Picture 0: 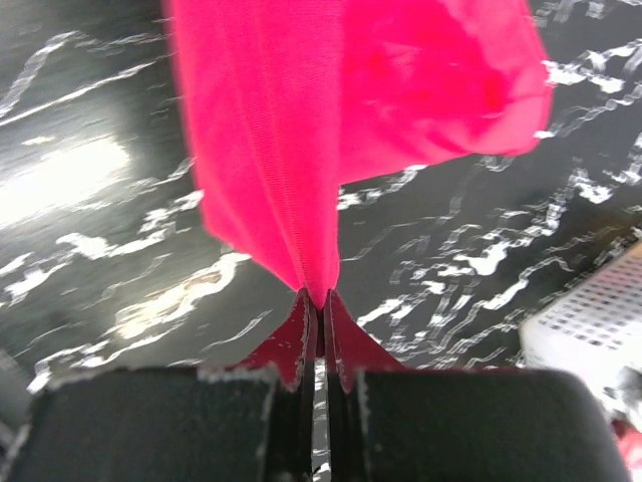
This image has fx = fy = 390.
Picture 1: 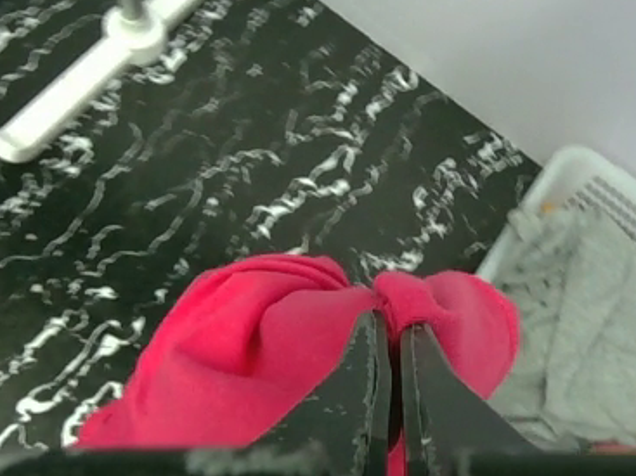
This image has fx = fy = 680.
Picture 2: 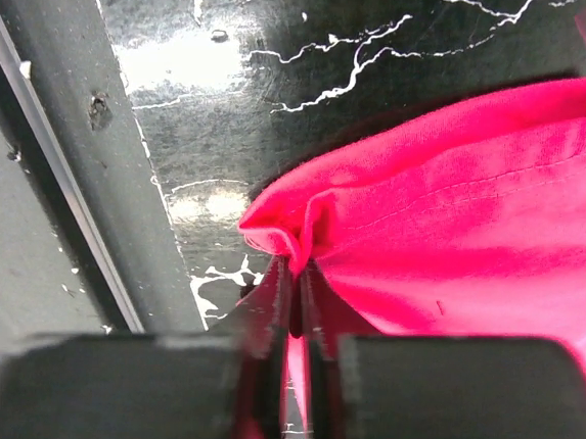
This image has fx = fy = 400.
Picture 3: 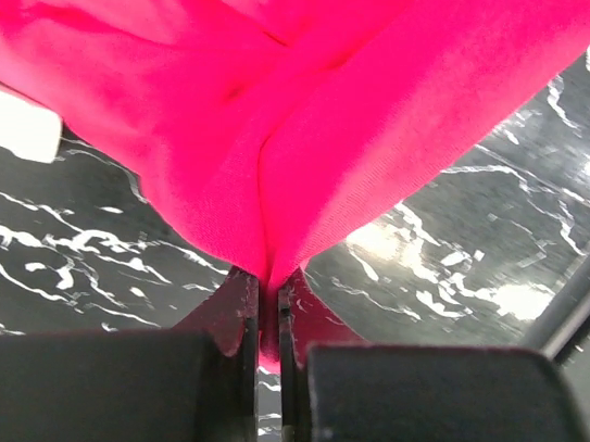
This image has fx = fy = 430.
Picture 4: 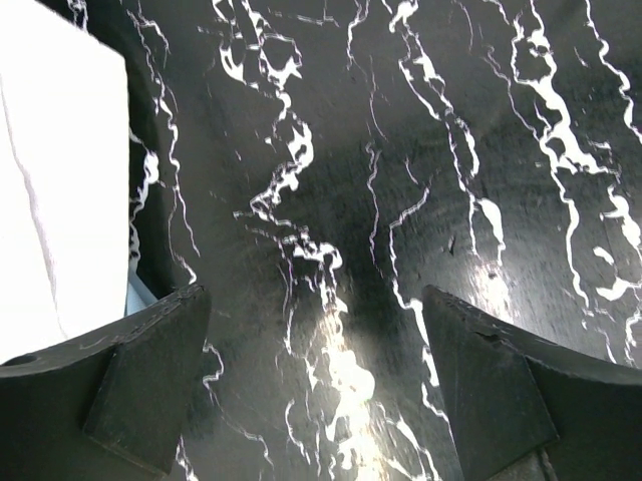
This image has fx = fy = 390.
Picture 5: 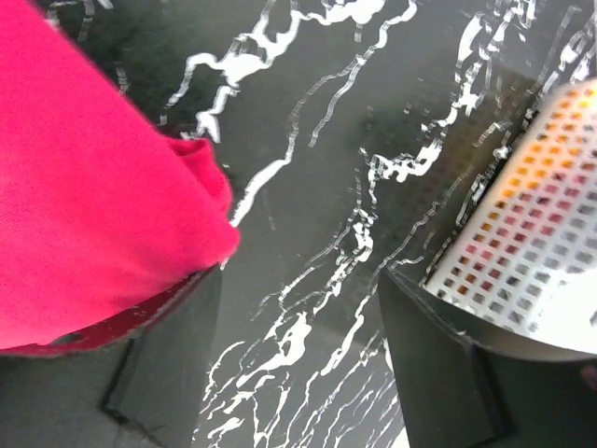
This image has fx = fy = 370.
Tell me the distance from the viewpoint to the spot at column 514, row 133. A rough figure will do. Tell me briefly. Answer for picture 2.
11 cm.

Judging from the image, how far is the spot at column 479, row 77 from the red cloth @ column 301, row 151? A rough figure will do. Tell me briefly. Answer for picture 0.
I'd say 18 cm.

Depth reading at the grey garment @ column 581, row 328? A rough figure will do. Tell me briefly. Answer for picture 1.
Close to 58 cm.

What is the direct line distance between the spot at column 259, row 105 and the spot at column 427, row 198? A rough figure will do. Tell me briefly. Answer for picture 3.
It comes to 12 cm.

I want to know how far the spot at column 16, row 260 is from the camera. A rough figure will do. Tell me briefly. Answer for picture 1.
I'd say 63 cm.

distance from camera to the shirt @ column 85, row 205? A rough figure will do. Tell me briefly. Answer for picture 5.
Looks like 11 cm.

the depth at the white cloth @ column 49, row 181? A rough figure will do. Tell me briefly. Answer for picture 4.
It's about 22 cm away.

